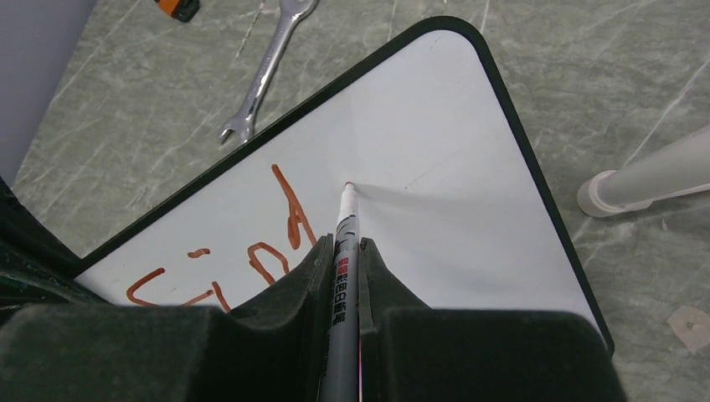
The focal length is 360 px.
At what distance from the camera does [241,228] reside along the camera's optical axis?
19.0cm

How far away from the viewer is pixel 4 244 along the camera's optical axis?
0.168 m

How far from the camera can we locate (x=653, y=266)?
306 mm

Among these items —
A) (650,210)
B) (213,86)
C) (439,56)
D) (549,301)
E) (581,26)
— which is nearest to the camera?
(439,56)

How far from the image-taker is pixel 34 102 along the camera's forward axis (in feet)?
1.770

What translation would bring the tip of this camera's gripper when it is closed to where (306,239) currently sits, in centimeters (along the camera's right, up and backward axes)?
(-2.4, -0.3, -4.7)

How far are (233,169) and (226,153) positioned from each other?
0.280 metres

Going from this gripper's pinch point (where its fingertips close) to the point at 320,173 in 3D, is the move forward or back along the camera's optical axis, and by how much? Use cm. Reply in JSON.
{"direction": "forward", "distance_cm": 3.1}

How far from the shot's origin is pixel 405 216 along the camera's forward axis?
0.194 meters

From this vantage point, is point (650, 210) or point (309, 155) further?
point (650, 210)

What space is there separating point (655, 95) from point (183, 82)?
52.2 centimetres

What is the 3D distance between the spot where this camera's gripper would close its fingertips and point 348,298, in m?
0.045

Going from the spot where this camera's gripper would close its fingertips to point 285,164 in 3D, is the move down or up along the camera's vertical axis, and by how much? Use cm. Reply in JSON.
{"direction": "up", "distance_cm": 3.6}

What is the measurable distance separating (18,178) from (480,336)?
2.325ft

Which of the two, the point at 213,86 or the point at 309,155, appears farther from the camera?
the point at 213,86

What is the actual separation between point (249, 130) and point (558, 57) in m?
0.338

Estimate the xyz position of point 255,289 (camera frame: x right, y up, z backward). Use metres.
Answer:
(-0.060, -0.051, -0.208)

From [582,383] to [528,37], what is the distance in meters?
0.406

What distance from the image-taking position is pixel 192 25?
18.95 inches

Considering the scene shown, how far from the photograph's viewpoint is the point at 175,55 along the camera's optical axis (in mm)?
481

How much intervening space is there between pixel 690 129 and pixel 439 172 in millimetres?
283

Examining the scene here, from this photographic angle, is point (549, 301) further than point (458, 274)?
Yes

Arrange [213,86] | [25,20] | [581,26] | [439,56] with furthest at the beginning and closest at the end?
[25,20], [213,86], [581,26], [439,56]

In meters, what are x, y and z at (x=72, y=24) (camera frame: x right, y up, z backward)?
(-0.445, 0.269, -0.553)

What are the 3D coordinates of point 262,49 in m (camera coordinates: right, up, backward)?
(-0.122, 0.184, -0.445)

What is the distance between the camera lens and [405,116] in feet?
0.560

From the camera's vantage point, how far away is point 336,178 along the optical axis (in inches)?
7.17
